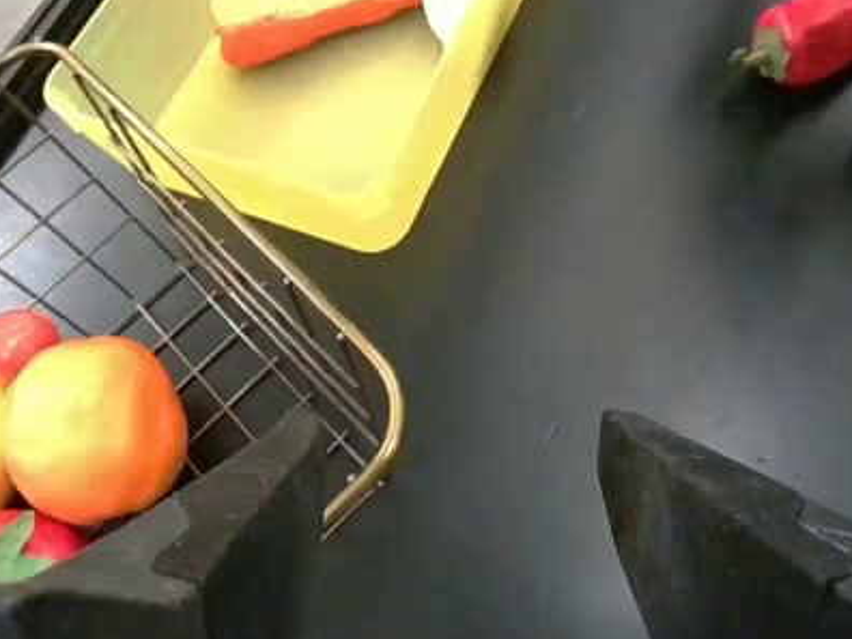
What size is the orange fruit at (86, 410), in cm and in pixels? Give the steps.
True size ≈ 7.1 cm
Opposite edges: (66, 342), (117, 515)
Apparent size = sqrt((117 - 66)^2 + (515 - 342)^2) = 180 px
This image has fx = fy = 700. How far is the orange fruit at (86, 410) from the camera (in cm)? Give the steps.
Depth = focal length * true size / apparent size = 700 * 7.1 / 180 = 27.6 cm
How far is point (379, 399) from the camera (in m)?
0.314
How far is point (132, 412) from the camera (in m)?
0.269
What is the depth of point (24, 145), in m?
0.418
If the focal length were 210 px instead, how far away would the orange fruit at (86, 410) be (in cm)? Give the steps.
Depth = focal length * true size / apparent size = 210 * 7.1 / 180 = 8.3 cm
